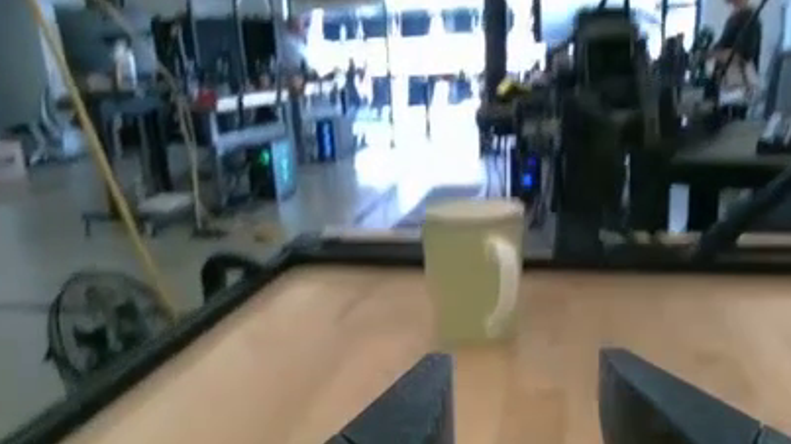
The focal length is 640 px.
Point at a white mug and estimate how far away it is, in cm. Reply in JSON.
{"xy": [472, 228], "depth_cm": 53.4}
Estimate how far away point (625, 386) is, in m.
0.091
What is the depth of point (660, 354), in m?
0.546
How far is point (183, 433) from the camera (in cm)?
45.5
